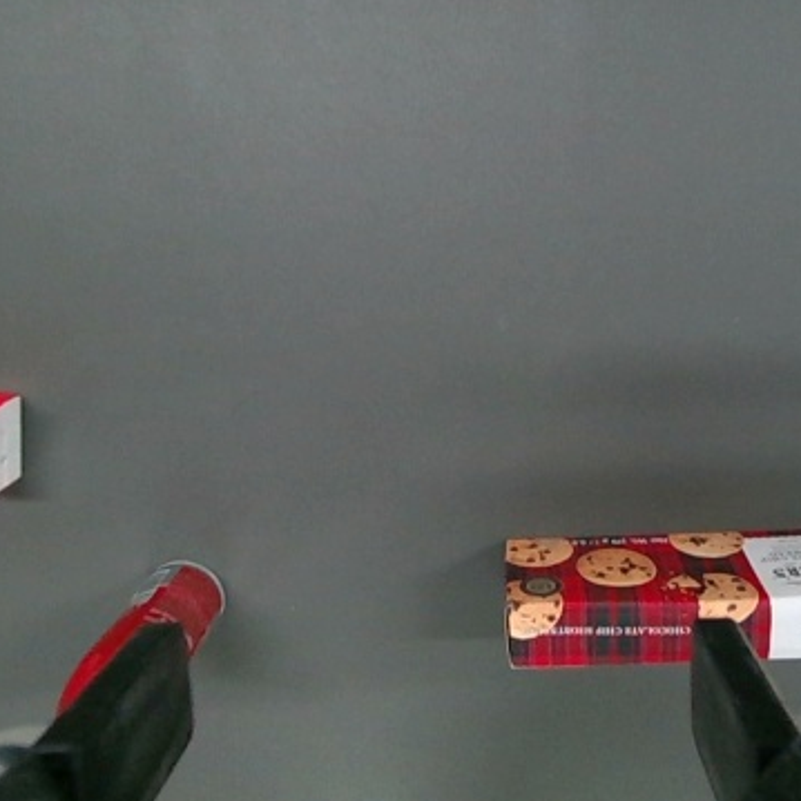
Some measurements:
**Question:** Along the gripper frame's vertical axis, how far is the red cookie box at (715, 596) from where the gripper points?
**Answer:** Shift 132 millimetres down.

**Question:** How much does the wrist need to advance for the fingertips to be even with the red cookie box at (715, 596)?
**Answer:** 285 millimetres from the fingertips.

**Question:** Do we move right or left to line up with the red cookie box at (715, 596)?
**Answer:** Pretty sure it's right.

